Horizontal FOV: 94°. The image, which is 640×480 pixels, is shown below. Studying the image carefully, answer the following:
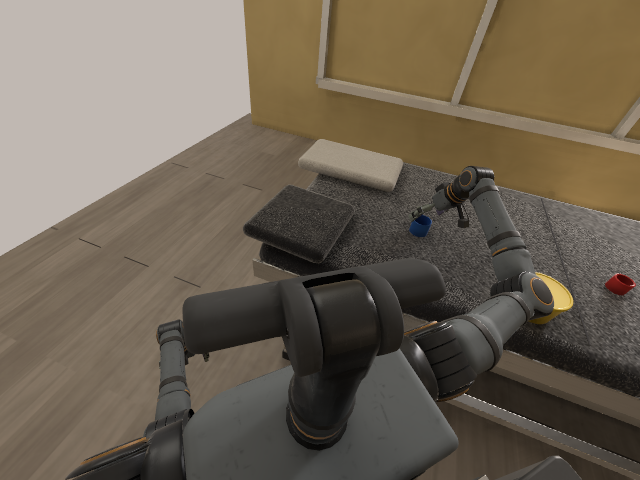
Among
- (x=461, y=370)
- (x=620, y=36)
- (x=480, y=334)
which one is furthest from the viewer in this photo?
(x=620, y=36)

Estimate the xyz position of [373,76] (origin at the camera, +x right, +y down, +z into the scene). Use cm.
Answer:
(47.2, -144.3, 261.2)

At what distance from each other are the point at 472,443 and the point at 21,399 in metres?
1.818

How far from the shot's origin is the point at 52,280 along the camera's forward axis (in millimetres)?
1600

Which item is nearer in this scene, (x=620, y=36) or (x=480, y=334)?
(x=480, y=334)

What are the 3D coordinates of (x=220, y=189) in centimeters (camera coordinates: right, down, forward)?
(-79.4, -40.3, 236.1)

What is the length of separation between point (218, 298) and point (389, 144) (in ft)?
9.808

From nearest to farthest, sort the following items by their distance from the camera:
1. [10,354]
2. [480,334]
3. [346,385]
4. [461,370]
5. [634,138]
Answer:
[346,385] → [461,370] → [480,334] → [10,354] → [634,138]

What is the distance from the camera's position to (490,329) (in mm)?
475

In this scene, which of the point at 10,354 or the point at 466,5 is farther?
the point at 466,5

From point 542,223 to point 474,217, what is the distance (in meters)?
0.266

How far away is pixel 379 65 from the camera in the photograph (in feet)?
8.346

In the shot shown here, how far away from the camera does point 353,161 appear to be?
4.142 feet

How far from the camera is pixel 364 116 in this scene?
2.852 m

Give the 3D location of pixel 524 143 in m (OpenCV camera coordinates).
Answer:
(1.733, -0.818, 2.508)

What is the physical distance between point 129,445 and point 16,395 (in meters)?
1.386

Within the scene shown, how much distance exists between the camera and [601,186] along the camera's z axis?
2496mm

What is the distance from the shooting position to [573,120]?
90.39 inches

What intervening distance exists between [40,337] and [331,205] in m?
1.489

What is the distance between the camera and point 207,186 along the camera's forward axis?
7.796 feet

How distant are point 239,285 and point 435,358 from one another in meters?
1.406

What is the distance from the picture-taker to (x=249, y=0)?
2.600m
